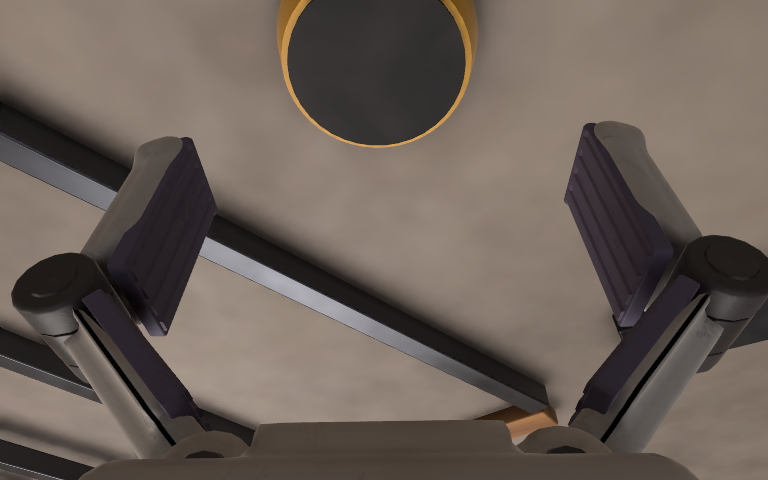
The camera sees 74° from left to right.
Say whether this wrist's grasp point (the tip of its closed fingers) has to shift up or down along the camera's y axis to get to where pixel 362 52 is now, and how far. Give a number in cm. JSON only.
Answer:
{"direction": "up", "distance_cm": 4.8}

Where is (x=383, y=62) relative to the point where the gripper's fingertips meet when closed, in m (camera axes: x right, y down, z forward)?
(-0.001, -0.046, 0.051)

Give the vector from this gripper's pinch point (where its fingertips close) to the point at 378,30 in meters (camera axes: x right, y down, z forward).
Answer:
(-0.003, -0.054, 0.043)

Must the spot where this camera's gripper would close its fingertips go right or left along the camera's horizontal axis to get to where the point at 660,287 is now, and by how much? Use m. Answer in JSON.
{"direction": "right", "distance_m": 0.057}

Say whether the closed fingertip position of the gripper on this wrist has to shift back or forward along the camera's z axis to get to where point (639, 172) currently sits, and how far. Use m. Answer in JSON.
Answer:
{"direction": "back", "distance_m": 0.027}

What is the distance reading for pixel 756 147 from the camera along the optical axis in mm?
242

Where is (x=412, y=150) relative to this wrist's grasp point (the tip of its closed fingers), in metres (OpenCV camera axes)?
(0.013, -0.024, 0.109)

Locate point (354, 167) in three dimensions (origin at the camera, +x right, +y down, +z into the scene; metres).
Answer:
(-0.015, -0.036, 0.252)

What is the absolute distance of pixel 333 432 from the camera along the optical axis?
6.3cm

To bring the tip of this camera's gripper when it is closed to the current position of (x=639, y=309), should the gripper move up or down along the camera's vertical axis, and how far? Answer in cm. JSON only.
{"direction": "down", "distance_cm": 3.4}

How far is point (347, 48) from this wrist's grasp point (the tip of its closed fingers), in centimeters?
7.0

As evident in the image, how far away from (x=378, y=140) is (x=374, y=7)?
0.05 m

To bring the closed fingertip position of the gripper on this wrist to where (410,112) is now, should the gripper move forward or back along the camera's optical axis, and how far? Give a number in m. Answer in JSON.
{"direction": "forward", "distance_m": 0.066}

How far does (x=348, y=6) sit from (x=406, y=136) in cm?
5.6

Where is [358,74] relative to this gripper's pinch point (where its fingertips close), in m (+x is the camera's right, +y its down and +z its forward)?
(-0.010, -0.042, 0.055)

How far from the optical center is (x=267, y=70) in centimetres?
21.6

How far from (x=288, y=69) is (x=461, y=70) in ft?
0.21

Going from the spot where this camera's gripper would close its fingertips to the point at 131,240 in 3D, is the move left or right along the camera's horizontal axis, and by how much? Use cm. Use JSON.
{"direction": "left", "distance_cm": 5.1}

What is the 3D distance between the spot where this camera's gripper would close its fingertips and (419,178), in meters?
0.12

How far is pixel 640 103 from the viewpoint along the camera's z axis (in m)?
0.23
